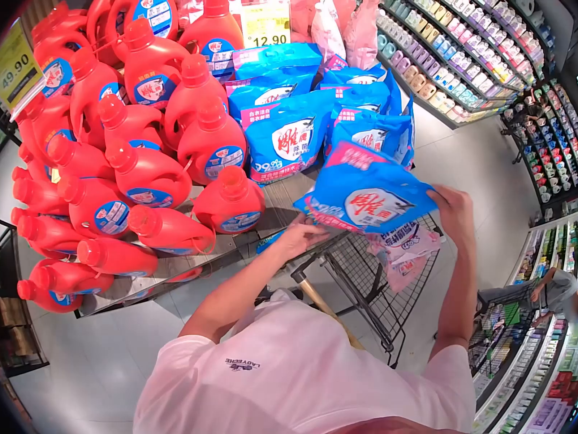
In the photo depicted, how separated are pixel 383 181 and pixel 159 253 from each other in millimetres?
644

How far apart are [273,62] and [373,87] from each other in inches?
13.59

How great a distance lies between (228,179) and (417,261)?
1.09 m

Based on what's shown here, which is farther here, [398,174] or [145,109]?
[145,109]

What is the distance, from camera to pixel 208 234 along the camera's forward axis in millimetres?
567

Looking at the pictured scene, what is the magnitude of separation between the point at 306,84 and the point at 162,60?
1.405 ft

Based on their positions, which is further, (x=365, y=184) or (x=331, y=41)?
(x=331, y=41)

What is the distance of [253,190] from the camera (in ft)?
1.56

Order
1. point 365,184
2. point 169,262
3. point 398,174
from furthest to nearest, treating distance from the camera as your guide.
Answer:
point 169,262
point 365,184
point 398,174

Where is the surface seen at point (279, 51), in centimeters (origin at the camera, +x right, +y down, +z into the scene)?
(-3.2, -46.2, 49.6)

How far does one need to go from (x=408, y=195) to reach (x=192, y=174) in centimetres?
55.3

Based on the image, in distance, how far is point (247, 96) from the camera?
0.53 meters

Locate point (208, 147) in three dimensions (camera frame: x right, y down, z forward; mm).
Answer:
(-182, -153, 458)

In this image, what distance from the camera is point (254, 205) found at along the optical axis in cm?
50.0

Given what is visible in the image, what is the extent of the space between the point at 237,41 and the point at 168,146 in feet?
1.11

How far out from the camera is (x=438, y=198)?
1.121ft

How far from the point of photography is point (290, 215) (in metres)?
0.74

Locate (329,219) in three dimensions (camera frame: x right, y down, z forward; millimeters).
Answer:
(100, 5, 543)

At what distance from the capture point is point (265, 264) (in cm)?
47.1

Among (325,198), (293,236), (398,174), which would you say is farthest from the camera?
(293,236)

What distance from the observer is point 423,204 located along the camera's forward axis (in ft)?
1.32

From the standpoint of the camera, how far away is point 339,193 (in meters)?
0.44

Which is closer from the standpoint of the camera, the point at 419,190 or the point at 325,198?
the point at 419,190
